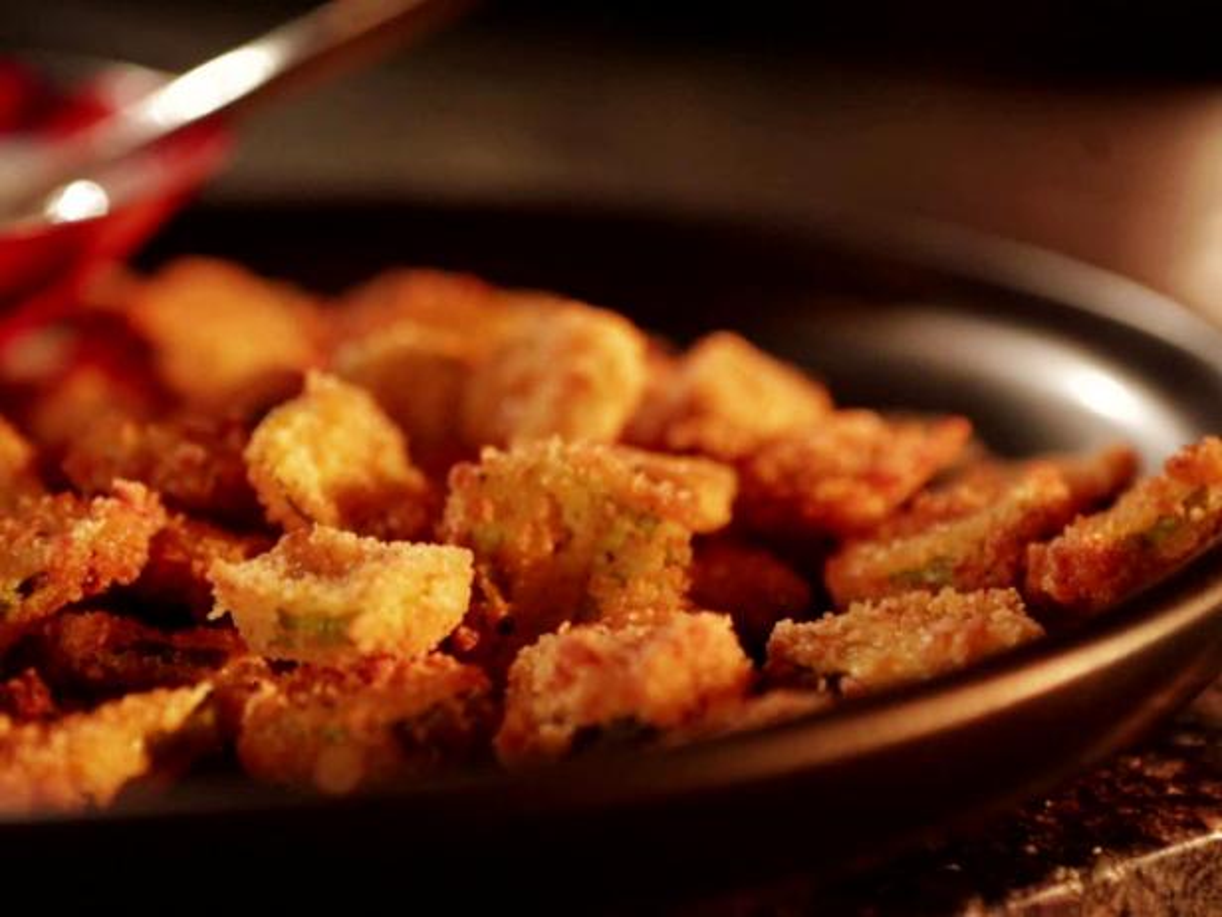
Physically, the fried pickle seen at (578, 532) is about 3.3 cm in length.
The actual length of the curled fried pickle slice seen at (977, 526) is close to 3.9 cm.
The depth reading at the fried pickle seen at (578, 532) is 33.0 cm.
